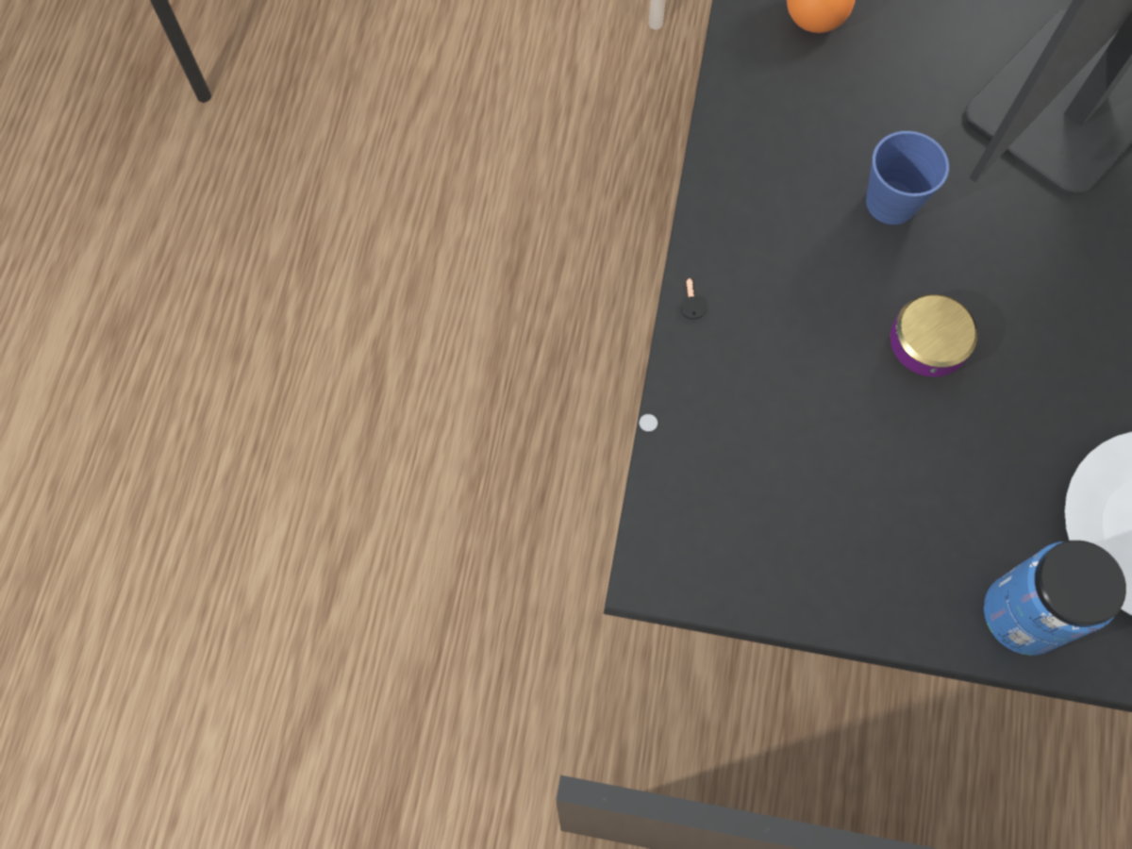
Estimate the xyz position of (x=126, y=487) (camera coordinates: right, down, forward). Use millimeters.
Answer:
(-729, 104, 1935)

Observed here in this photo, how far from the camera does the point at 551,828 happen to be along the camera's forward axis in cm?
174.5

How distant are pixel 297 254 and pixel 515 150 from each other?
44.5cm

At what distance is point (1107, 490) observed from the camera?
119.3 centimetres

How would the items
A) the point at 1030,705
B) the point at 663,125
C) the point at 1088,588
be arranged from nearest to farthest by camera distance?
the point at 1088,588 → the point at 1030,705 → the point at 663,125

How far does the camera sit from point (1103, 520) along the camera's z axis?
118.5 centimetres

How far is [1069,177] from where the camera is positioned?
1.32 m

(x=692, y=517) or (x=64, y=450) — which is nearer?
(x=692, y=517)

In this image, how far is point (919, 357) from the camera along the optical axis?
3.991ft

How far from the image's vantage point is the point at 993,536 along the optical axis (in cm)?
118.3

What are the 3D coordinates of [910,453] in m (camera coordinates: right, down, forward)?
(0.359, 0.030, 1.214)

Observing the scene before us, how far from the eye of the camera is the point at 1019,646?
3.667ft

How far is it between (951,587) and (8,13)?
2087 mm

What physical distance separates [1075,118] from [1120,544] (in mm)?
503

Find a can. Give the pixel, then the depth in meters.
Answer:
[933, 335], 1.224 meters

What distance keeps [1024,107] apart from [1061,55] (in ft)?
0.19

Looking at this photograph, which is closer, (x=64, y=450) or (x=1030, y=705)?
(x=1030, y=705)

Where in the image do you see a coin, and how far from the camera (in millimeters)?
(648, 423), 1224 millimeters

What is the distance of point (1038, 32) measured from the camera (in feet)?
4.57
